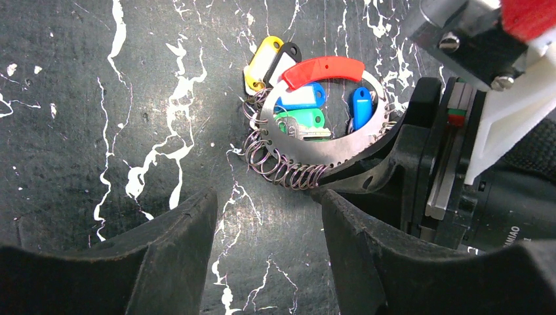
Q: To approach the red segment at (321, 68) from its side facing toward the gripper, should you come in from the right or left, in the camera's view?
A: left
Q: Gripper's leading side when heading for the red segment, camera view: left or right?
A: right
